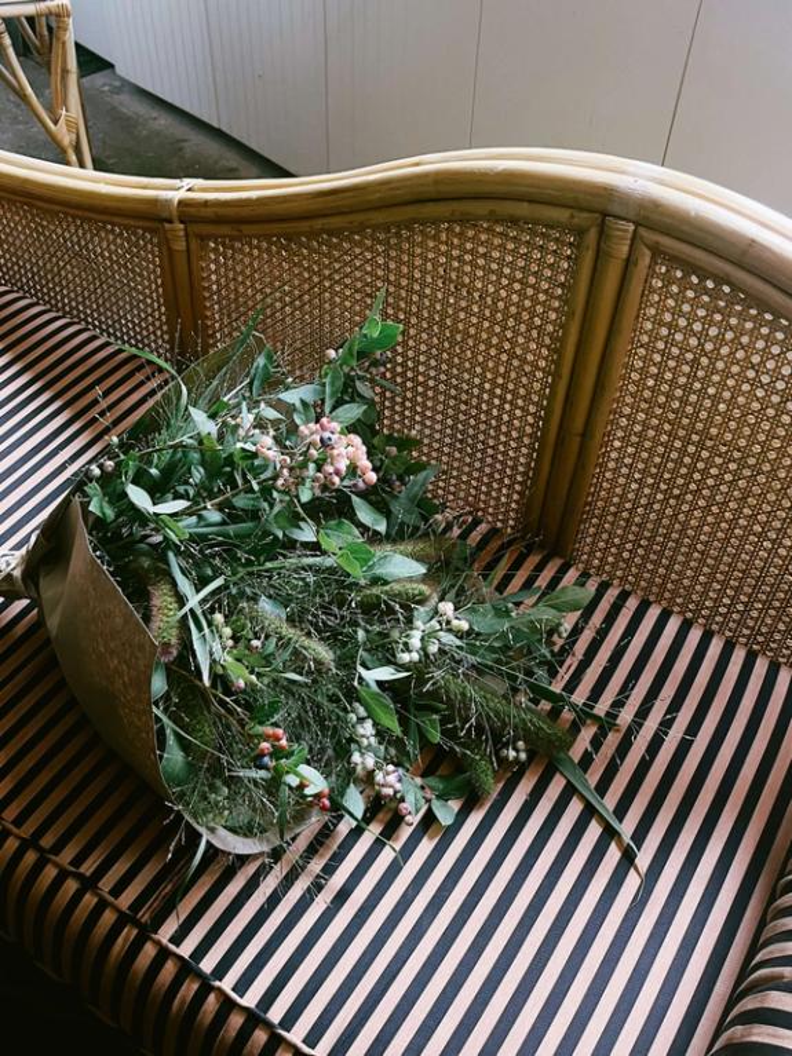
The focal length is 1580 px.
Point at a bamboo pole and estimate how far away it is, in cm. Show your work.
Position in the image: (587, 375)
Endpoints: (548, 545), (620, 220)
Size in pixels = sqrt((620 - 548)^2 + (545 - 220)^2) = 333 px
Actual size: about 31.4 cm
Depth = focal length * actual size / size in pixels = 1580 * 31.4 / 333 = 149.0 cm
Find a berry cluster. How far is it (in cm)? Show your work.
Position in the image: (426, 635)
Endpoints: (396, 656), (456, 616)
Size in pixels = sqrt((456 - 396)^2 + (656 - 616)^2) = 72 px
Actual size: about 6.6 cm
Depth = focal length * actual size / size in pixels = 1580 * 6.6 / 72 = 144.8 cm
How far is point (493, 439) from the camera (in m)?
1.624
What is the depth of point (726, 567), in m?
1.548
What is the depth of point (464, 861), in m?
1.399
